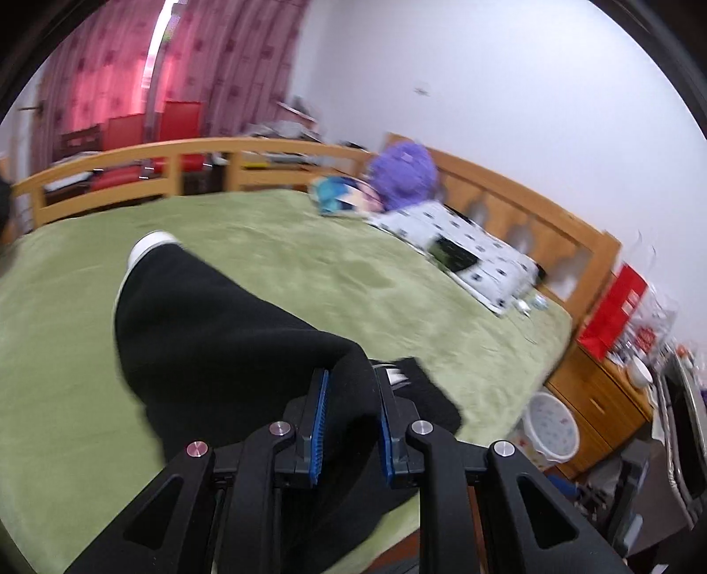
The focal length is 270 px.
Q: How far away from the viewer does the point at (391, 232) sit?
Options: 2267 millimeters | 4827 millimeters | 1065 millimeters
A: 1065 millimeters
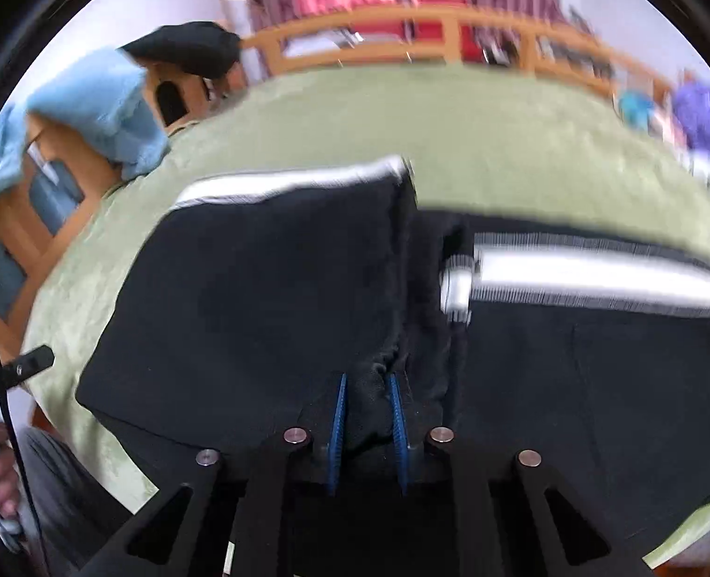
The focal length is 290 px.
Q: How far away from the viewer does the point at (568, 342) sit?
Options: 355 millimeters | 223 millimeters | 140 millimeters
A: 140 millimeters
